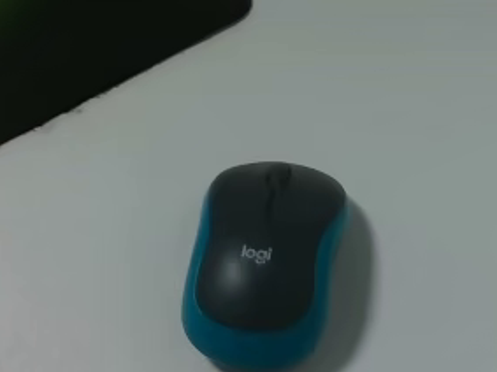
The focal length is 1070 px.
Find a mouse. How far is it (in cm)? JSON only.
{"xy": [273, 214], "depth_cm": 40.3}
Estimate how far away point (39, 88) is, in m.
0.495
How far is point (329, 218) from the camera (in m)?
0.409
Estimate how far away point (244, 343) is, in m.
0.386
